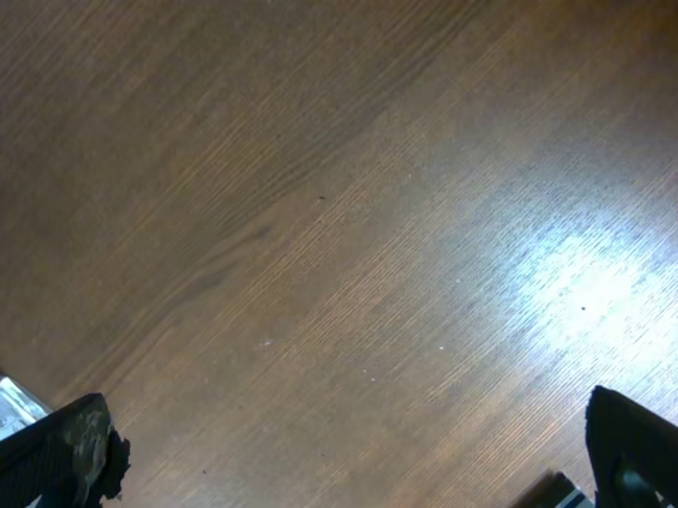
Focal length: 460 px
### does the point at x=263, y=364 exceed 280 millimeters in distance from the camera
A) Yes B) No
A

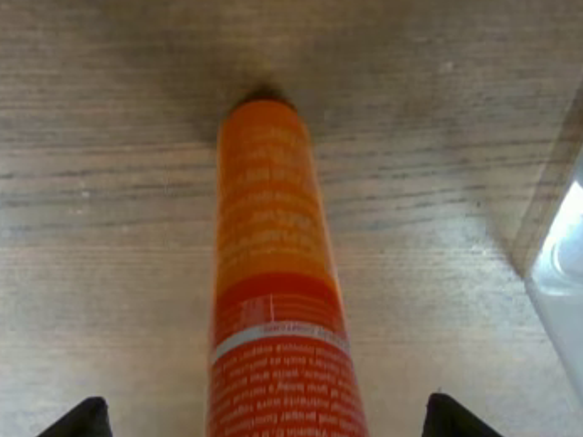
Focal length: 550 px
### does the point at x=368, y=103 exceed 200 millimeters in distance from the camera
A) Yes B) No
B

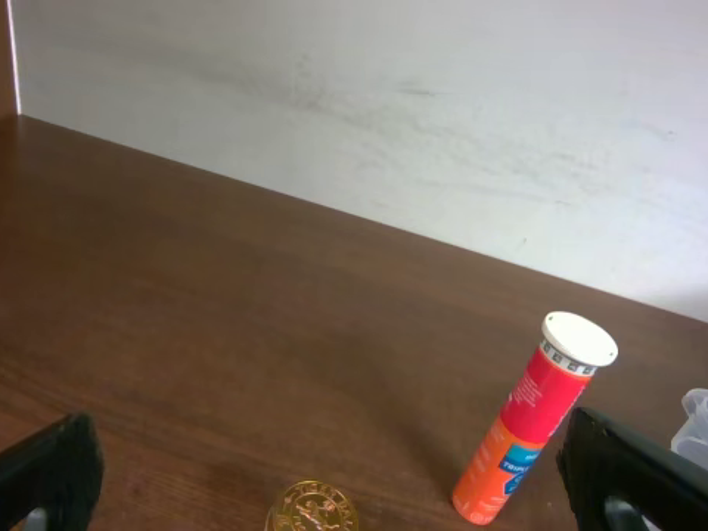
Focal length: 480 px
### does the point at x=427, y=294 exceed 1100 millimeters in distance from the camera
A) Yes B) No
B

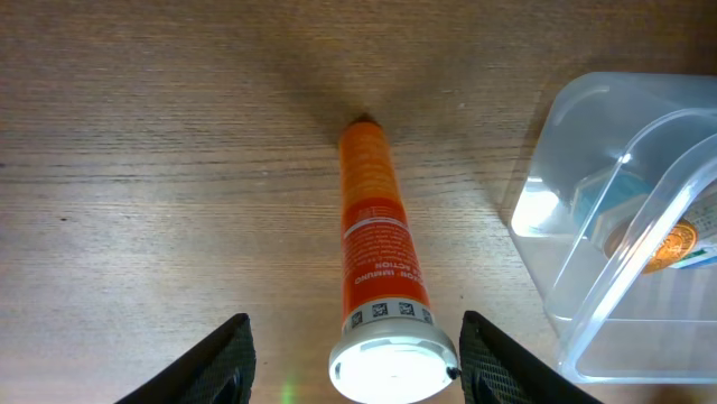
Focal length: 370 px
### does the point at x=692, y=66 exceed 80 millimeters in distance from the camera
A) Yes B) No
A

